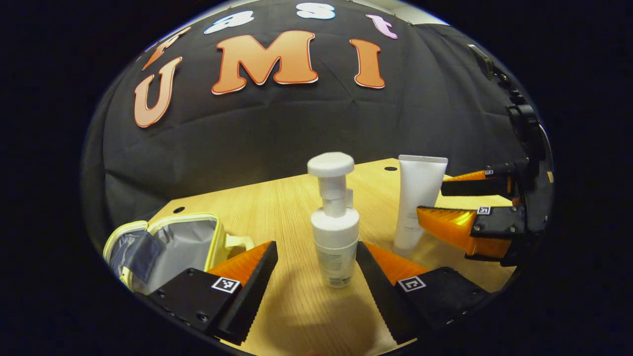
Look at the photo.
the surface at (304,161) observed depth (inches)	24.8
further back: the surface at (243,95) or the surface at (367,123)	surface at (367,123)
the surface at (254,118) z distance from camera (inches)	19.0
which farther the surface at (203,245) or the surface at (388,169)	surface at (388,169)
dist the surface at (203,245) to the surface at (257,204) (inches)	8.6
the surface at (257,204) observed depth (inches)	17.6
